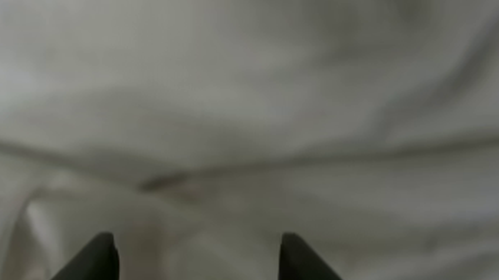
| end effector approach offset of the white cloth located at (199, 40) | 5.2 centimeters. |
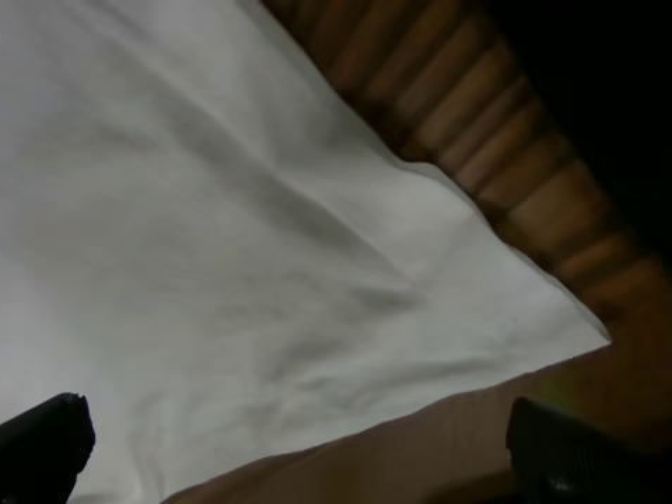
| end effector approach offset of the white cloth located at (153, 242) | 5.7 centimeters. |
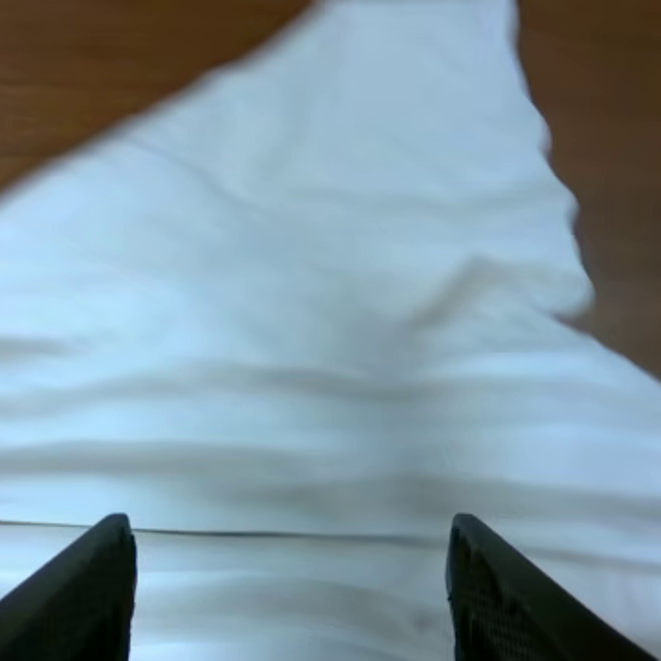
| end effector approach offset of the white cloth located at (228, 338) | 13.9 centimeters. |
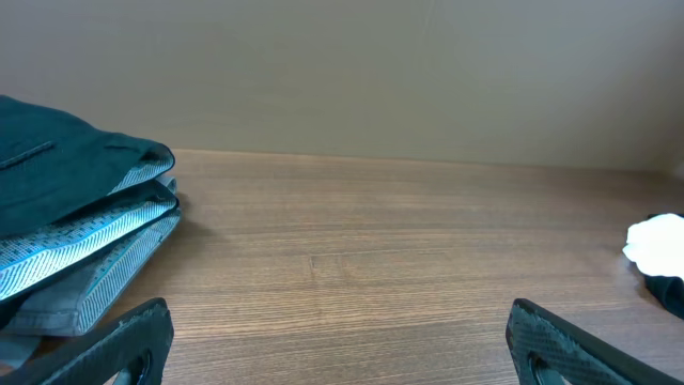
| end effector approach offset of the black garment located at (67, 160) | 20.9 centimeters. |
